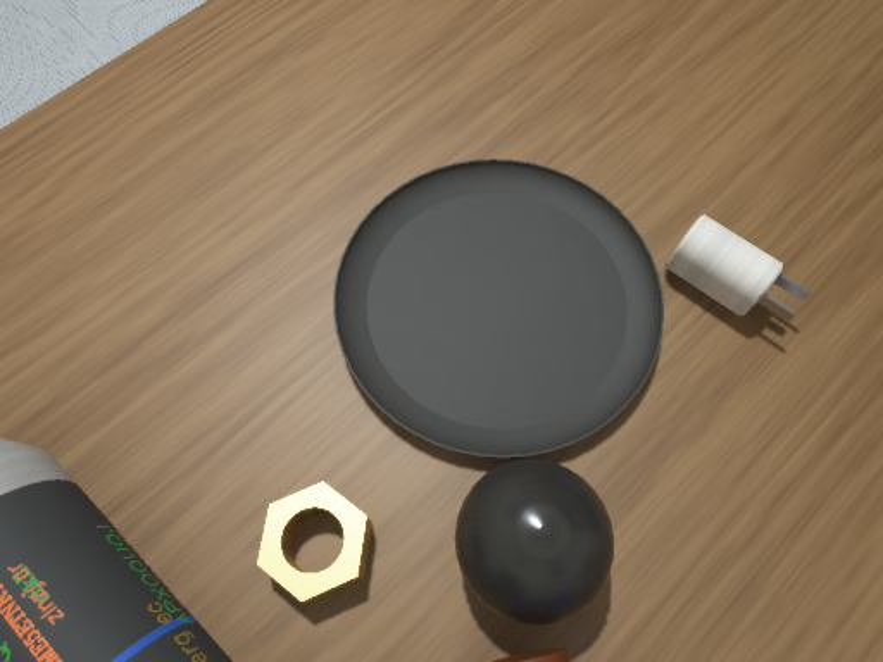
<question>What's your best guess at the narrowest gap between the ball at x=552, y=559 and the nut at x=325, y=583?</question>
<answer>~3.5 centimetres</answer>
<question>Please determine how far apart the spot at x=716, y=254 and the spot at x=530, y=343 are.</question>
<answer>~9.0 centimetres</answer>
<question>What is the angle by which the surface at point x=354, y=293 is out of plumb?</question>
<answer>~68°</answer>
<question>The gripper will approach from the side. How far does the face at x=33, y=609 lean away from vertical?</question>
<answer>~73°</answer>
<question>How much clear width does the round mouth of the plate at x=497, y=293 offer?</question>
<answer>~14.9 centimetres</answer>
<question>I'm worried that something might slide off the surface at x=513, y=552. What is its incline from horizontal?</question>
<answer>~25°</answer>
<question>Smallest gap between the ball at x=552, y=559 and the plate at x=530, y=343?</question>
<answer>~1.0 centimetres</answer>
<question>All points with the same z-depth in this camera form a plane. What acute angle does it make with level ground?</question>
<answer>~23°</answer>
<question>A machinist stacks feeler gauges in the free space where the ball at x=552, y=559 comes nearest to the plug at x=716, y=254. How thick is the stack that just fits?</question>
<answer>~11.3 centimetres</answer>
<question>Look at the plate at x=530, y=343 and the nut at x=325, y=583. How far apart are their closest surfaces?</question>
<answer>~3.7 centimetres</answer>
